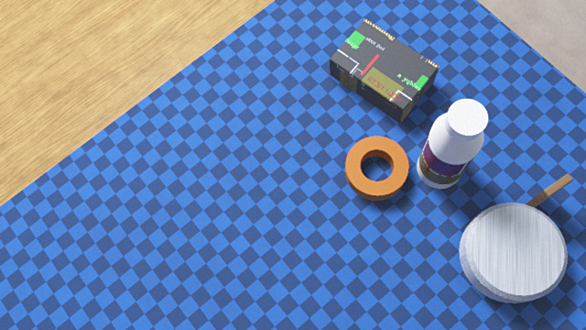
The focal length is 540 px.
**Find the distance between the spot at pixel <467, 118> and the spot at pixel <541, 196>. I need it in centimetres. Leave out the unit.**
12

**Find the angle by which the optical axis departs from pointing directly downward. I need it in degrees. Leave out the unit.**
19

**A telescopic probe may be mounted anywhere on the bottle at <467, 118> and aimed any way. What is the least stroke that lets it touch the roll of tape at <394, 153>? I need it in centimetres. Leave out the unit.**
1

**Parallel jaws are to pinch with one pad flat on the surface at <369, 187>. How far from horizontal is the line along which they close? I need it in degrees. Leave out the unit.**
90

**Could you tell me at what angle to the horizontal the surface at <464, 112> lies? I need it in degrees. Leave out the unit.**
0

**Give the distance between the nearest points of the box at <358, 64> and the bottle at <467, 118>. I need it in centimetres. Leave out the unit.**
4

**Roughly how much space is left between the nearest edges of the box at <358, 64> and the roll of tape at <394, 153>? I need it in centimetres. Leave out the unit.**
3

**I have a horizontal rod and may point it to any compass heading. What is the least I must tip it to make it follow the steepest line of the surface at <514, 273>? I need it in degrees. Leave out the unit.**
0

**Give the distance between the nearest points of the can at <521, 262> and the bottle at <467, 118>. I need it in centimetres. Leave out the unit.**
4

